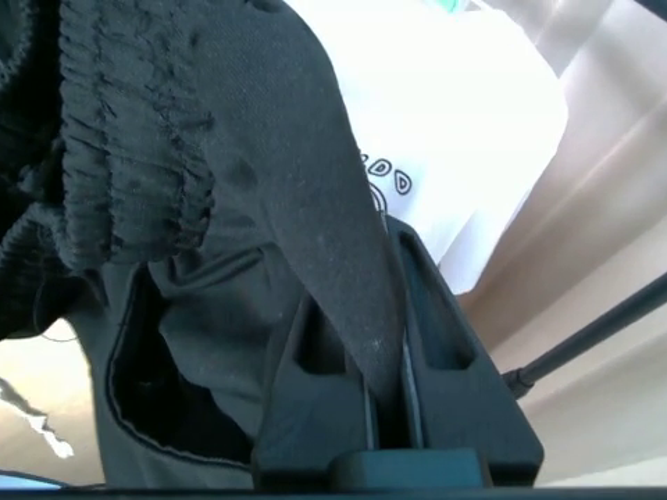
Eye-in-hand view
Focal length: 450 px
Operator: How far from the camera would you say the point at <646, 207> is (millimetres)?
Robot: Approximately 527 mm.
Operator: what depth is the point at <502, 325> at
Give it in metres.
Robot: Approximately 0.799 m.
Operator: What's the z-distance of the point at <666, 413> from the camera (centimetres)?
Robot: Approximately 63.7 cm.
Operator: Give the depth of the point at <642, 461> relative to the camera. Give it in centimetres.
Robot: Approximately 70.5 cm.
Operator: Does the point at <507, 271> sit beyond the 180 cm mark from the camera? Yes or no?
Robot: No.
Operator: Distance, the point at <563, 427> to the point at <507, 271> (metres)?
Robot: Approximately 0.324 m.
